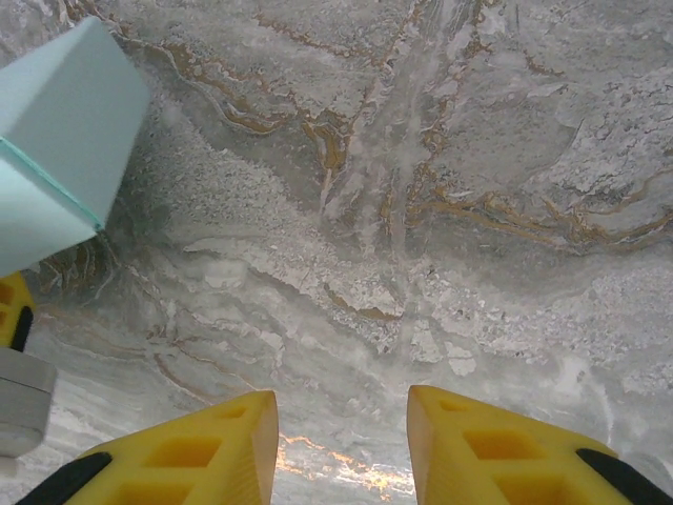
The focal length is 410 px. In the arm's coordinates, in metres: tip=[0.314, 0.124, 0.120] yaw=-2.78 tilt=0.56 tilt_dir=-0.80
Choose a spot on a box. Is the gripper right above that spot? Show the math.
Box: at (64, 137)
Going straight down, the gripper lands at: (394, 342)
Error right in the image ≈ -0.105 m
Error up in the image ≈ 0.081 m
Image right, in the arm's axes = (cos(yaw), sin(yaw)) = (cos(-2.78), sin(-2.78)) = (-0.935, -0.354)
Image up, in the arm's axes = (-sin(yaw), cos(yaw)) = (0.354, -0.935)
Move = error right · image right + error up · image up = -0.105 · (-0.935, -0.354) + 0.081 · (0.354, -0.935) = (0.127, -0.039) m
Target = tip + move = (0.314, 0.124) + (0.127, -0.039) = (0.441, 0.085) m
Distance to move = √(0.127² + (-0.039)²) = 0.133 m
Lined up (within 0.02 m)? 0.133 ≥ 0.02, so no
